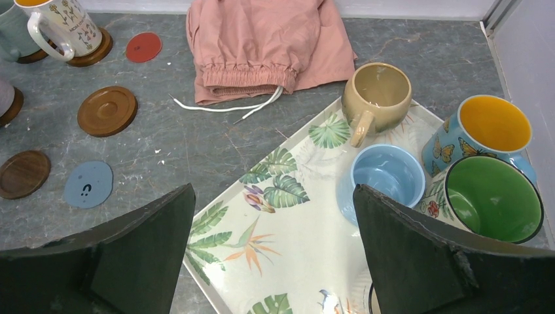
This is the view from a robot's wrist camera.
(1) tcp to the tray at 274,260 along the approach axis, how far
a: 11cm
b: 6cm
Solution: b: 6cm
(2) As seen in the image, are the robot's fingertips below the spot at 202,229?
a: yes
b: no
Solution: b: no
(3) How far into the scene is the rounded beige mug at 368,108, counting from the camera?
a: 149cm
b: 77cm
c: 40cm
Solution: c: 40cm
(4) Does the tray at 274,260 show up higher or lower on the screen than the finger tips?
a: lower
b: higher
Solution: a: lower
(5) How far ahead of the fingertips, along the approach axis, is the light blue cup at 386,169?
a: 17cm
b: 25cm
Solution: a: 17cm
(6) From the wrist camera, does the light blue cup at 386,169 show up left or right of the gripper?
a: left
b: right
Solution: b: right
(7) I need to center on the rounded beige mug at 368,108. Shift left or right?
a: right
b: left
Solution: a: right
